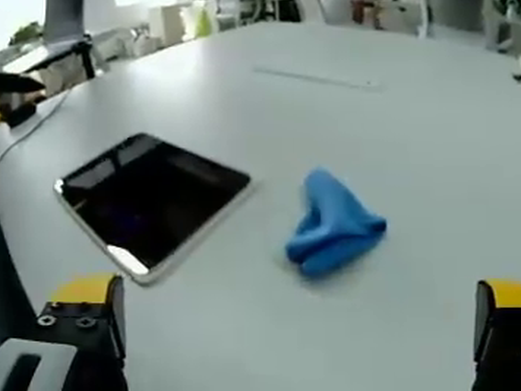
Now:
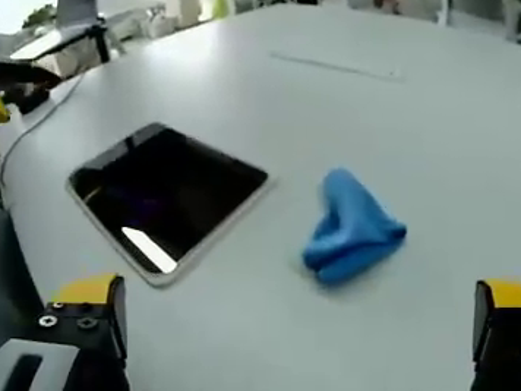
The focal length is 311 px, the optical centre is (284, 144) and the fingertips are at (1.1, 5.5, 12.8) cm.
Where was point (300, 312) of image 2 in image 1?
[285, 308]
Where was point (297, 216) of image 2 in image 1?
[280, 215]
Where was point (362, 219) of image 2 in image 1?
[343, 214]
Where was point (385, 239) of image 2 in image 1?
[365, 232]
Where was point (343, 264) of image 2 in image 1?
[325, 255]
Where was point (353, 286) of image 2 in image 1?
[336, 279]
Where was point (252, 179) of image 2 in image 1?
[235, 182]
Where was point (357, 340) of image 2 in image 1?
[343, 331]
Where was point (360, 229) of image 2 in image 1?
[341, 223]
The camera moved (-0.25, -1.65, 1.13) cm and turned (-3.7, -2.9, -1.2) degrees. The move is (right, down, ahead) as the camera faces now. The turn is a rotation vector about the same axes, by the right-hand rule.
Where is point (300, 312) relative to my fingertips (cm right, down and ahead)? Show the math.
Same point in image 1: (285, 308)
Lens distortion: too large to triangulate
Depth ≈ 19.6 cm
Right of the camera ≈ 1.2 cm
Down from the camera ≈ 11.8 cm
Offset = (right, down, depth) - fingertips = (1.2, 11.8, 19.6) - (1.1, 5.5, 12.8) = (0.1, 6.3, 6.8) cm
Would closing now pinch that exact spot? no
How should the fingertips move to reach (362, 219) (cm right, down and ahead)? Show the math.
Same point in image 1: (343, 214)
Lens distortion: small
Corrected for the turn = (343, 214) rotated by (3.7, 2.9, 1.2) degrees = (357, 195)
Parallax in y = 195 - 219 = -24 px
Pixels from centre = 195 - 144 = 51 px
Depth = (focal length · move down - pixels from centre · move ahead) / parallax = (311 · (-1.65) - 51 · 1.13) / (-24) = (-513.15 - 57.63) / (-24) = -570.78 / (-24) = 23.8 cm
Right of the camera ≈ 6.3 cm
Down from the camera ≈ 5.9 cm
Offset = (right, down, depth) - fingertips = (6.3, 5.9, 23.8) - (1.1, 5.5, 12.8) = (5.2, 0.4, 11.0) cm
Would closing now pinch that exact spot? no
